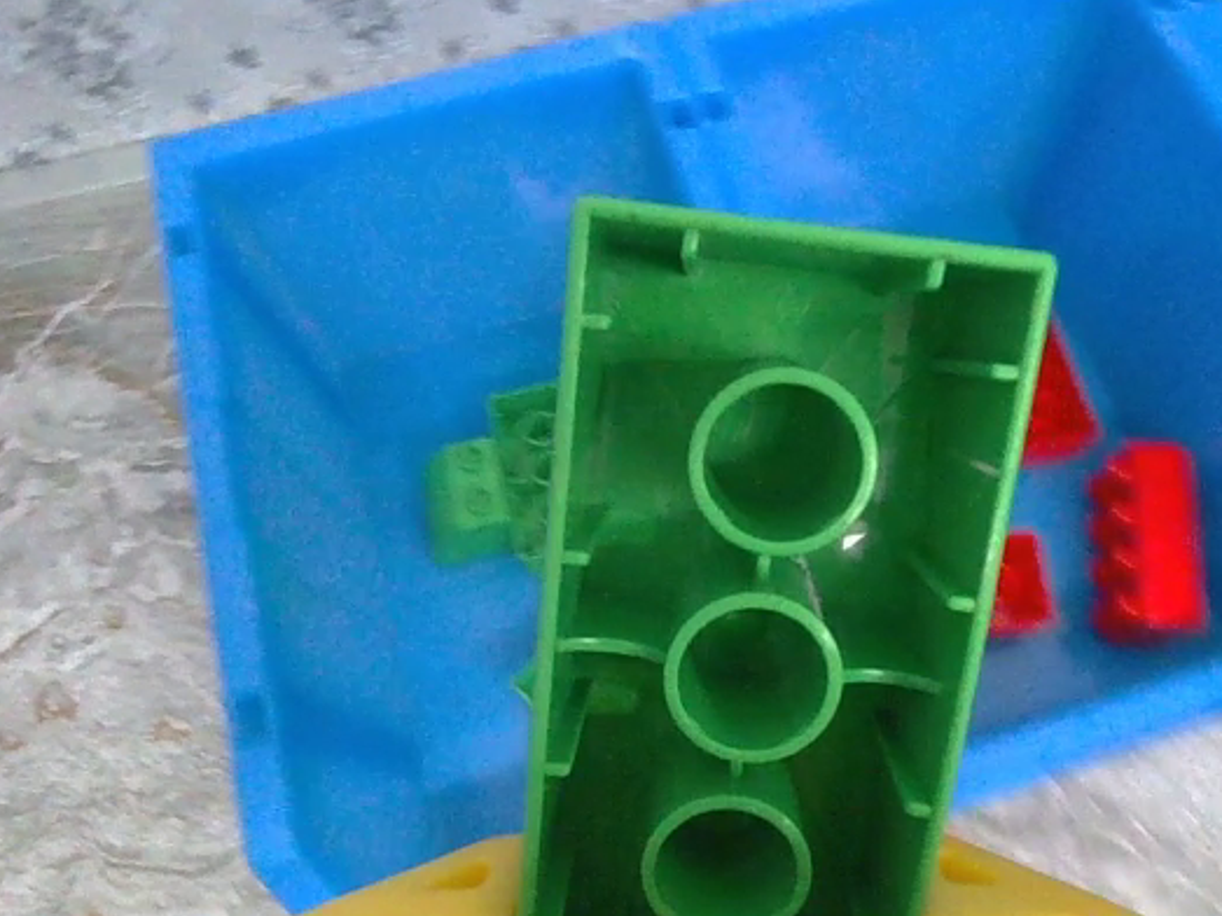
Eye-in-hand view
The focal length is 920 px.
Next: overall length of the red lego at [1148, 519]. Give it in centimetres.

~6.6 cm

Which of the red lego at [1148, 519] and the hollow green plastic brick at [795, 403] is the camera farther from?

The red lego

Taking depth into account, what's the distance between the hollow green plastic brick at [795, 403] and the red lego at [1148, 519]? Give it in centimetres.

~25.7 cm

